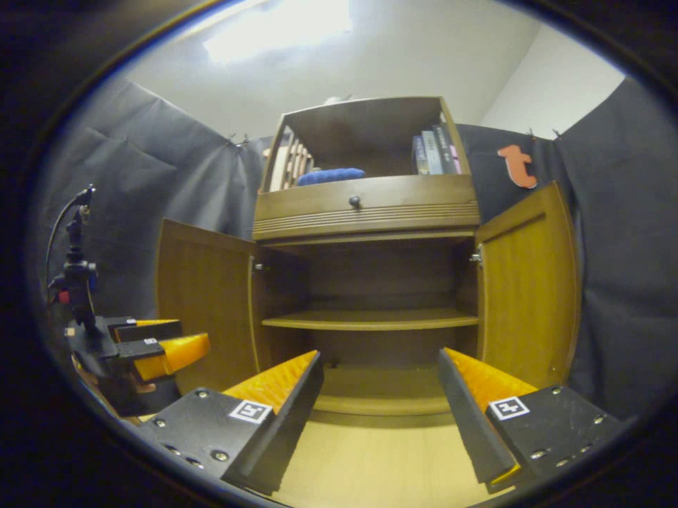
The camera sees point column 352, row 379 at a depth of 27.8 inches.
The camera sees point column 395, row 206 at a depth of 19.2 inches.
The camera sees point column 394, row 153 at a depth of 36.5 inches.
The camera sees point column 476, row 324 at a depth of 17.6 inches.
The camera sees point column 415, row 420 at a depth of 17.3 inches.
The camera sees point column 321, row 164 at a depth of 40.1 inches.
